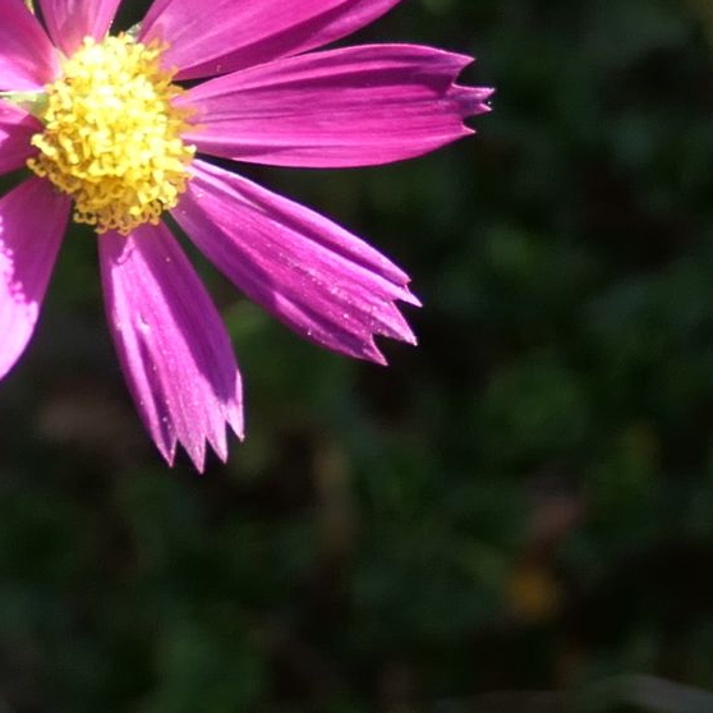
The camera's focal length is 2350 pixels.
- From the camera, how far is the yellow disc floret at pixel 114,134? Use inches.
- About 8.9 in.
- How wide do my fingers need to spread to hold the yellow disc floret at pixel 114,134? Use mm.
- About 15 mm.
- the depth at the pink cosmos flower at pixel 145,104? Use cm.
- About 23.4 cm.
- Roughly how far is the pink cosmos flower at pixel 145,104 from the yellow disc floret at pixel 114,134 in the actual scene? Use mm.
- About 8 mm.
